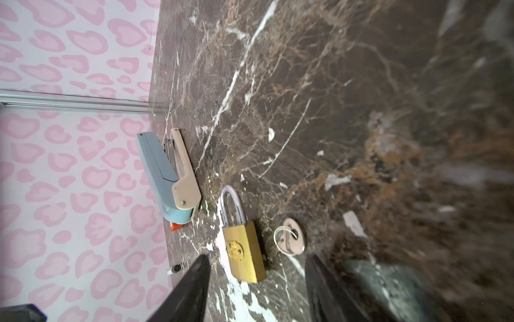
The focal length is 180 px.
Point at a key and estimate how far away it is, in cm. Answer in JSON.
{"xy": [292, 239], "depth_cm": 11.4}
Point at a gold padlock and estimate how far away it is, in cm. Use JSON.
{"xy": [243, 248], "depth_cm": 13.6}
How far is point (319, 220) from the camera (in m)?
0.096
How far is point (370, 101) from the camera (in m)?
0.072
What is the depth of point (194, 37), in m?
0.220
